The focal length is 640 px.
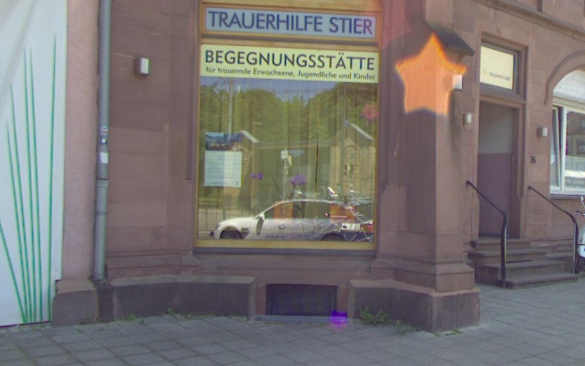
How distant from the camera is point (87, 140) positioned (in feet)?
21.9

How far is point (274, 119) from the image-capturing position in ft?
26.0

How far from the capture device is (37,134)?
21.0 feet

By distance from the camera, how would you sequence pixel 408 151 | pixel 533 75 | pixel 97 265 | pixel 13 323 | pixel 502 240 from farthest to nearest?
pixel 533 75
pixel 502 240
pixel 408 151
pixel 97 265
pixel 13 323

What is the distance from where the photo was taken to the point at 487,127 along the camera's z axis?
464 inches

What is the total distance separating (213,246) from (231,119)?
152 cm

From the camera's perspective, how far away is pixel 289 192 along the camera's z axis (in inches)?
310

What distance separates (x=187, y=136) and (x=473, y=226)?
17.0ft

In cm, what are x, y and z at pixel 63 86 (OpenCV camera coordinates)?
(-221, -89, 648)

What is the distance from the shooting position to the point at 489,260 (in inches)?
389

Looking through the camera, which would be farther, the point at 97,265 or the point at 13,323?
the point at 97,265

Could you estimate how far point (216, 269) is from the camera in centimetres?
712

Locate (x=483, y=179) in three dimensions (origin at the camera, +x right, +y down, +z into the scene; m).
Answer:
(3.60, -0.06, 11.78)

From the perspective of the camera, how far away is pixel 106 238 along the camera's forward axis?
6.67m

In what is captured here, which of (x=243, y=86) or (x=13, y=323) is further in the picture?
(x=243, y=86)

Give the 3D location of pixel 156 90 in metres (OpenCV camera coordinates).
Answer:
(-1.45, -0.95, 7.10)

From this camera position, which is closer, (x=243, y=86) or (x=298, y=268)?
(x=298, y=268)

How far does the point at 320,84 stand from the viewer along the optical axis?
312 inches

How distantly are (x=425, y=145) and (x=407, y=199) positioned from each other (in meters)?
0.62

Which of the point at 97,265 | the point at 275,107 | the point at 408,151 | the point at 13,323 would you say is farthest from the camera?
the point at 275,107

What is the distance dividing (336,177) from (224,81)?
1755mm

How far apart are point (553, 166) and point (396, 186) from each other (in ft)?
21.2

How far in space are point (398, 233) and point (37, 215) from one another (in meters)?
3.75
